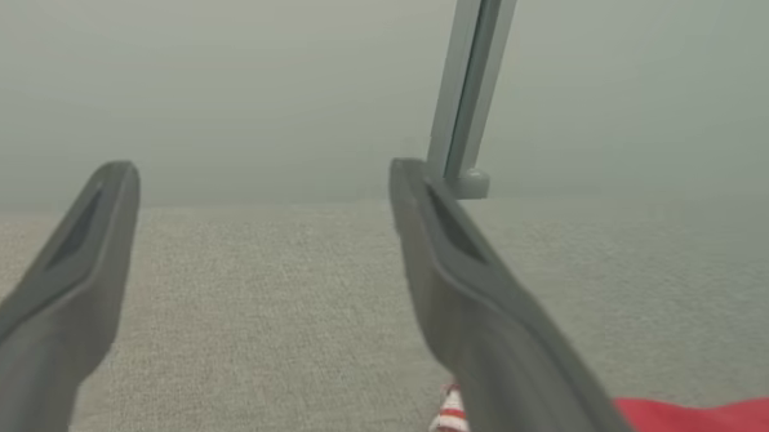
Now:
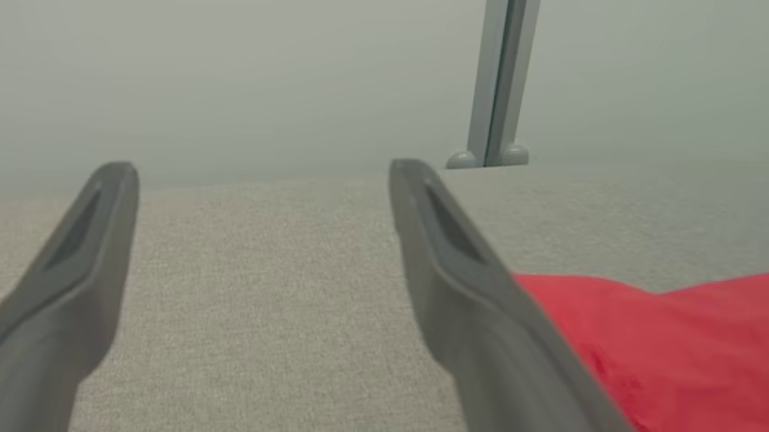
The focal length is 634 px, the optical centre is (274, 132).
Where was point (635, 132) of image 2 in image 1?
[603, 159]
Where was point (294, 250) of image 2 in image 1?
[224, 317]
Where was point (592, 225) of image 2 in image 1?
[614, 286]
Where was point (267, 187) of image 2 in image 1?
[192, 218]
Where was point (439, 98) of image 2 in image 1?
[397, 112]
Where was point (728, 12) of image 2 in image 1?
[707, 34]
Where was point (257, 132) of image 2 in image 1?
[185, 141]
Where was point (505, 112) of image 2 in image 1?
[468, 132]
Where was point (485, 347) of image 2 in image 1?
on the gripper
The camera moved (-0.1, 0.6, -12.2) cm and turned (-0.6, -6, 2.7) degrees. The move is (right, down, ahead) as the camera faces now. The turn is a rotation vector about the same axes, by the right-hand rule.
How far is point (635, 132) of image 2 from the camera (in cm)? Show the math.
In image 1: (603, 159)
Lens distortion: small
With the camera's turn undone = (603, 159) rotated by (0.6, 6, -2.7) degrees = (693, 136)
Parallax in x = 693 - 635 = 58 px
Pixels from centre = 693 - 274 = 419 px
Depth = (focal length * move right - pixels from centre * move ahead) / parallax = (634 * (-0.1) - 419 * (-12.2)) / 58 = (-63.4 - (-5111.8)) / 58 = 5048.4 / 58 = 87.0 cm
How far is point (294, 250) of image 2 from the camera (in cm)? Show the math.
In image 1: (224, 317)
Lens distortion: small
With the camera's turn undone = (224, 317) rotated by (0.6, 6, -2.7) degrees = (299, 310)
Parallax in y = 310 - 250 = 60 px
Pixels from centre = 310 - 132 = 178 px
Depth = (focal length * move down - pixels from centre * move ahead) / parallax = (634 * 0.6 - 178 * (-12.2)) / 60 = (380.4 - (-2171.6)) / 60 = 2552 / 60 = 42.5 cm
